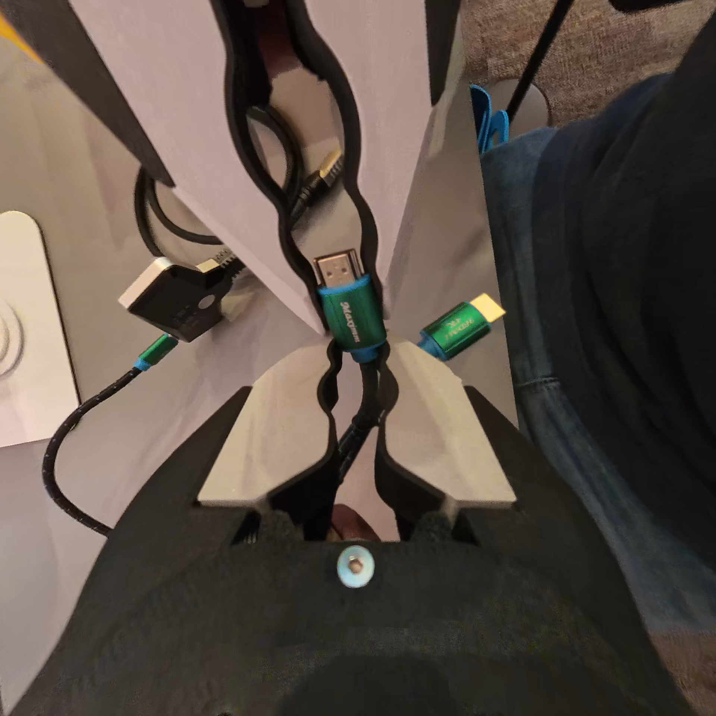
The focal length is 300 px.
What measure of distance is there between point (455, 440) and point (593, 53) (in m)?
1.320

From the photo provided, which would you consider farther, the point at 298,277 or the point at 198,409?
the point at 198,409

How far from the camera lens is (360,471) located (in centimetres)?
26.4

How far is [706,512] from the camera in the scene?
0.689 ft

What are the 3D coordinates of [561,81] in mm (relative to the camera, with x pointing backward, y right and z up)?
(-854, 577, 785)

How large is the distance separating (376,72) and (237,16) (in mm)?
37

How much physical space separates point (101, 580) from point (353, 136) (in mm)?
108

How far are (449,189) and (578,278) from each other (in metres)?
0.122

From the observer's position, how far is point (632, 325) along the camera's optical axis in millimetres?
199

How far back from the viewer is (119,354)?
0.291 meters

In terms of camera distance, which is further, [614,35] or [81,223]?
[614,35]

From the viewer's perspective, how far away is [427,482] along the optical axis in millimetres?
65

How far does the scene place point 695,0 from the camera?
802 millimetres

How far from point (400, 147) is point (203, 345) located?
0.844 ft

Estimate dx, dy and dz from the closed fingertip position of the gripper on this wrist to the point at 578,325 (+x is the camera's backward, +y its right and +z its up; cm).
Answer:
(-9.3, 17.2, 1.5)

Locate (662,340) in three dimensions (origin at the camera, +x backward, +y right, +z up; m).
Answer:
(-0.187, 0.189, 0.011)

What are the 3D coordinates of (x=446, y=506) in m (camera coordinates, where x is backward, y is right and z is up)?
(-0.062, 0.018, -0.031)

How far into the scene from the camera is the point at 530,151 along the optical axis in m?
0.282

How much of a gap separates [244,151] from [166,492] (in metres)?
0.081

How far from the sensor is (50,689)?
0.133 feet

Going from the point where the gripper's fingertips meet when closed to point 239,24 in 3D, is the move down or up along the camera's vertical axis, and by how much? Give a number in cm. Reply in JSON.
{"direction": "up", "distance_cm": 7.0}

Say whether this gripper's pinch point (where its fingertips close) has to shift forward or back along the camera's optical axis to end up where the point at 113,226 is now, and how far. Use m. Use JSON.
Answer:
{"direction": "forward", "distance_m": 0.143}

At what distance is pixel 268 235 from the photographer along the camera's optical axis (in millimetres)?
85

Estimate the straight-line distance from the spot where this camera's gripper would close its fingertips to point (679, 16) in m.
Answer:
1.418

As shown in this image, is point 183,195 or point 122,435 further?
point 122,435

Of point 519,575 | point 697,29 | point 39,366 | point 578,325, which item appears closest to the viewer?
point 519,575

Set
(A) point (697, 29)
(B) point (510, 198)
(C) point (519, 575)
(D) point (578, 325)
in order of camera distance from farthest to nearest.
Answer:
(A) point (697, 29), (B) point (510, 198), (D) point (578, 325), (C) point (519, 575)
